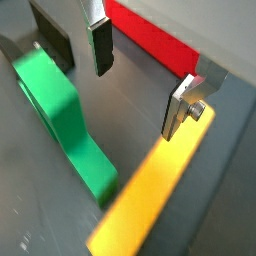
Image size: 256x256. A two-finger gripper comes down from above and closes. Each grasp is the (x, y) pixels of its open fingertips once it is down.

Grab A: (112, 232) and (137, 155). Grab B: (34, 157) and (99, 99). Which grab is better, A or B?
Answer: B

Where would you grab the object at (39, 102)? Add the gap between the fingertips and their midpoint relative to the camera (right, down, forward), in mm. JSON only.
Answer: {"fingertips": [[45, 145], [89, 104]], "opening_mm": 53, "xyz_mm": [-58, -3, 158]}

